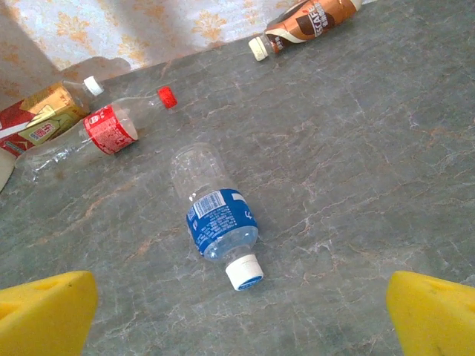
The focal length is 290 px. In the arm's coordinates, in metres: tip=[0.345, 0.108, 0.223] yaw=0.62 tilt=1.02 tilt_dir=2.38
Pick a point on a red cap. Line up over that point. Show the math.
Red cap: pixel (168, 97)
Going straight down, the gripper lands at: (308, 326)
Gap right in the picture: about -0.157 m
Gap up in the picture: about 0.289 m
Picture right, in the arm's axes = (cos(yaw), sin(yaw)) = (cos(0.62), sin(0.62)) = (0.814, 0.581)
Picture up, in the arm's axes = (-sin(yaw), cos(yaw)) = (-0.581, 0.814)
Move = gap right * picture right + gap up * picture up = -0.157 * (0.814, 0.581) + 0.289 * (-0.581, 0.814) = (-0.296, 0.144) m
Target = tip + move = (0.345, 0.108) + (-0.296, 0.144) = (0.049, 0.252) m
Length of the move = sqrt((-0.296)^2 + 0.144^2) = 0.329 m
Lined up already (within 0.02 m)? 0.329 >= 0.02, so no
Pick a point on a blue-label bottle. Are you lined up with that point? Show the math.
Blue-label bottle: pixel (220, 227)
Going straight down, the gripper lands at: (308, 326)
Gap right in the picture: about -0.064 m
Gap up in the picture: about 0.079 m
Picture right, in the arm's axes = (cos(yaw), sin(yaw)) = (cos(0.62), sin(0.62)) = (0.814, 0.581)
Picture up, in the arm's axes = (-sin(yaw), cos(yaw)) = (-0.581, 0.814)
Move = gap right * picture right + gap up * picture up = -0.064 * (0.814, 0.581) + 0.079 * (-0.581, 0.814) = (-0.098, 0.027) m
Target = tip + move = (0.345, 0.108) + (-0.098, 0.027) = (0.247, 0.135) m
Length of the move = sqrt((-0.098)^2 + 0.027^2) = 0.102 m
Lined up (within 0.02 m)? 0.102 >= 0.02, so no
